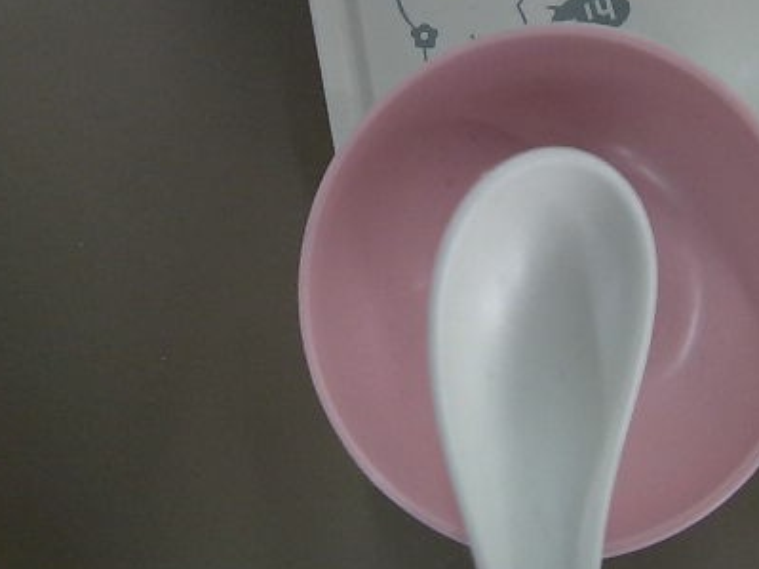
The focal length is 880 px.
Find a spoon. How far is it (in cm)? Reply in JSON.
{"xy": [543, 294], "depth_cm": 19.9}
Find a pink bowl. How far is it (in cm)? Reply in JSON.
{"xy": [609, 94], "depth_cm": 24.6}
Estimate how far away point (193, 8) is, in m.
0.366
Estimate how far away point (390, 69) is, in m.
0.341
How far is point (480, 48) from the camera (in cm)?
23.6
